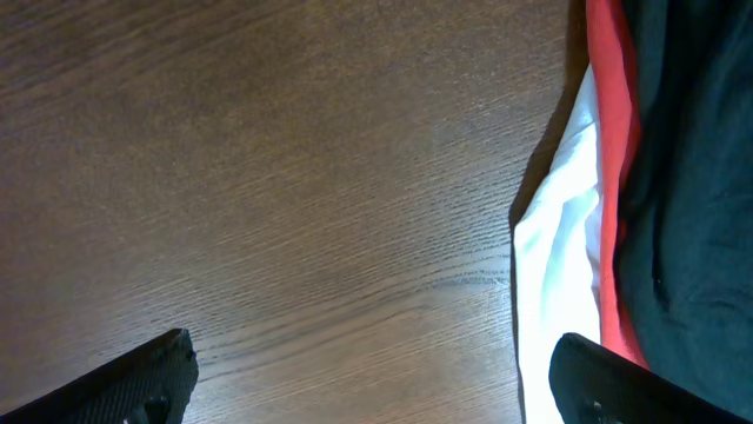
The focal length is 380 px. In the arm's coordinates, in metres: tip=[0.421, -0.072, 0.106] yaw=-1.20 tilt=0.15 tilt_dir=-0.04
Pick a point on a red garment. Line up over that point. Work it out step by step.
Red garment: at (611, 141)
Where the gripper would land: (361, 211)
Offset right in the picture ~ 0.123 m
Offset up in the picture ~ 0.039 m
Picture right, in the arm's axes = (cos(yaw), sin(yaw)) = (cos(-1.20), sin(-1.20)) = (0.362, -0.932)
Picture up, in the arm's axes = (-sin(yaw), cos(yaw)) = (0.932, 0.362)
Move = offset right * picture right + offset up * picture up = 0.123 * (0.362, -0.932) + 0.039 * (0.932, 0.362) = (0.081, -0.101) m
Goal = tip + move = (0.421, -0.072) + (0.081, -0.101) = (0.502, -0.173) m
Distance to move = sqrt(0.081**2 + (-0.101)**2) = 0.129 m
Lined up before the move (within 0.02 m)? 0.129 >= 0.02, so no
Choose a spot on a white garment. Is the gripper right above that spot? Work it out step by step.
White garment: at (553, 271)
Where the gripper would land: (361, 211)
Offset right in the picture ~ 0.111 m
Offset up in the picture ~ -0.037 m
Picture right, in the arm's axes = (cos(yaw), sin(yaw)) = (cos(-1.20), sin(-1.20)) = (0.362, -0.932)
Picture up, in the arm's axes = (-sin(yaw), cos(yaw)) = (0.932, 0.362)
Move = offset right * picture right + offset up * picture up = 0.111 * (0.362, -0.932) + (-0.037) * (0.932, 0.362) = (0.006, -0.117) m
Goal = tip + move = (0.421, -0.072) + (0.006, -0.117) = (0.427, -0.189) m
Distance to move = sqrt(0.006**2 + (-0.117)**2) = 0.117 m
Lined up (within 0.02 m)? 0.117 >= 0.02, so no
